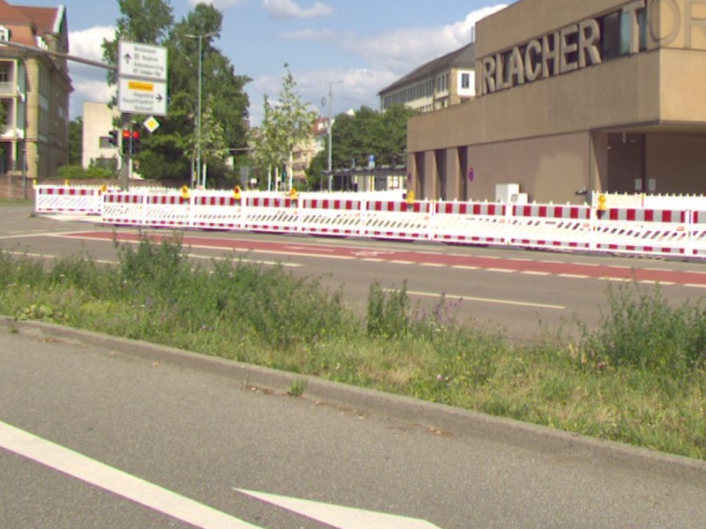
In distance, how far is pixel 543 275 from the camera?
14.2m

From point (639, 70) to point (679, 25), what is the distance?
147 cm

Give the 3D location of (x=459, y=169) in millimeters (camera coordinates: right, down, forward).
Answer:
(4424, -3764, 35674)

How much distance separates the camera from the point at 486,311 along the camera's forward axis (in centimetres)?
1051

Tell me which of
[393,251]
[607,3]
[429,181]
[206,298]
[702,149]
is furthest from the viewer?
[429,181]

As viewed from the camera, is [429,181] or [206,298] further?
[429,181]

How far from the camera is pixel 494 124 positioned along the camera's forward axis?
103 feet

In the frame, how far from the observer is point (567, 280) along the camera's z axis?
1356cm

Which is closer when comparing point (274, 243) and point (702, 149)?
point (274, 243)

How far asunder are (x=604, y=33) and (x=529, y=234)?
661 centimetres

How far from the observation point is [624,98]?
74.5 feet

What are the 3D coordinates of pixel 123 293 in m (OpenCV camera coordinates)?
(-2.54, 0.29, 10.21)

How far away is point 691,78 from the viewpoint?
21.2m

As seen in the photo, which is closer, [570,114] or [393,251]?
[393,251]

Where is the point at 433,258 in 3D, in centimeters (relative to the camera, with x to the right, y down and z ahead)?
(160, -11, 1719)

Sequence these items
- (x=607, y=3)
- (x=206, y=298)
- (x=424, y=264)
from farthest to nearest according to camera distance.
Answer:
(x=607, y=3) > (x=424, y=264) > (x=206, y=298)

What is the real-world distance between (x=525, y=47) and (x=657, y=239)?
9.83m

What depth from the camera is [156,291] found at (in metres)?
9.50

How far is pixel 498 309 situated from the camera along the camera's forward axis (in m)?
10.6

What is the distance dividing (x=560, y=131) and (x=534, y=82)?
279 centimetres

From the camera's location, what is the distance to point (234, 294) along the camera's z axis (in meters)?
8.98

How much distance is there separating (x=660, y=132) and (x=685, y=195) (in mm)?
2794

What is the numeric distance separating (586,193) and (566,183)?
1875mm
